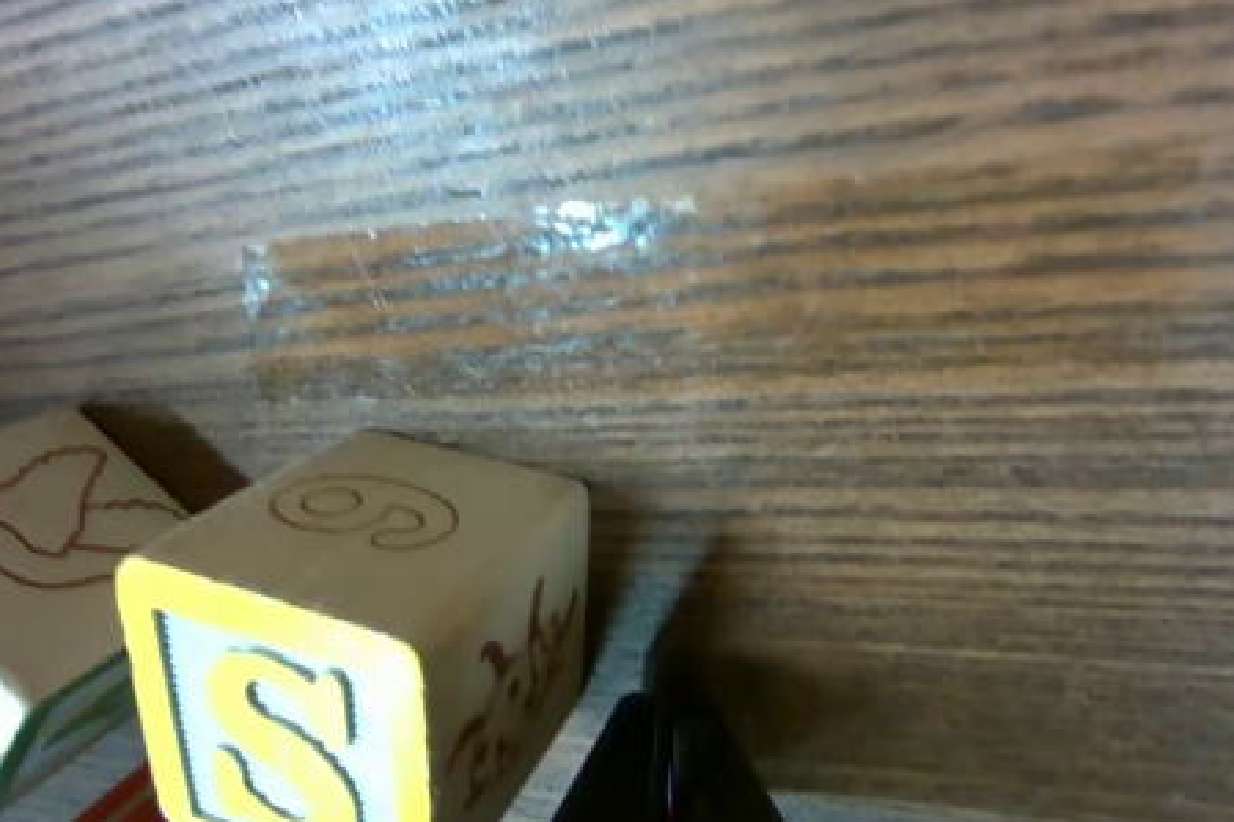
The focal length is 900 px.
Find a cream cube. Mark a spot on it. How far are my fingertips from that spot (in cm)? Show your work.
Where the fingertips would meet: at (668, 734), depth ~ 9.5 cm
Cream cube: at (353, 611), depth ~ 6.8 cm
Forward = object depth - fingertip depth = 6.8 - 9.5 = -2.7 cm
Right of the fingertips ~ -2.4 cm
Down from the fingertips ~ -1.9 cm
Straight-line distance = sqrt(forward**2 + right**2 + down**2) = sqrt((-2.7)**2 + (-2.4)**2 + (-1.9)**2) = 4.1 cm
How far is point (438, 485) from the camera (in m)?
0.087
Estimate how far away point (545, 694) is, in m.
0.088
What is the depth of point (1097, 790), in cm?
8.3
